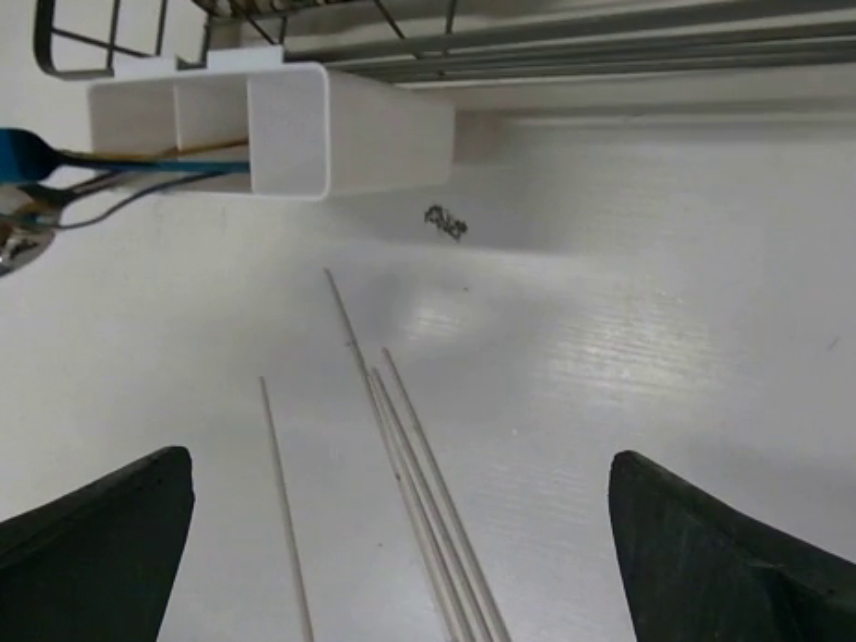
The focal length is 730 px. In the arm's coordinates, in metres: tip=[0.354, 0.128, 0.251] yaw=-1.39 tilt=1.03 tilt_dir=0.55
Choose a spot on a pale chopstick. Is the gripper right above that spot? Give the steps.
Pale chopstick: at (275, 454)
Spot straight below the gripper: (665, 434)
Error right in the picture ~ -0.246 m
Error up in the picture ~ -0.019 m
Picture right, in the arm's axes = (cos(yaw), sin(yaw)) = (cos(-1.39), sin(-1.39)) = (0.180, -0.984)
Picture up, in the arm's axes = (-sin(yaw), cos(yaw)) = (0.984, 0.180)
Move = error right * picture right + error up * picture up = -0.246 * (0.180, -0.984) + (-0.019) * (0.984, 0.180) = (-0.063, 0.239) m
New position = tip + move = (0.354, 0.128) + (-0.063, 0.239) = (0.291, 0.367) m
Length of the move = sqrt((-0.063)**2 + 0.239**2) = 0.247 m
Lined up (within 0.02 m)? 0.247 >= 0.02, so no
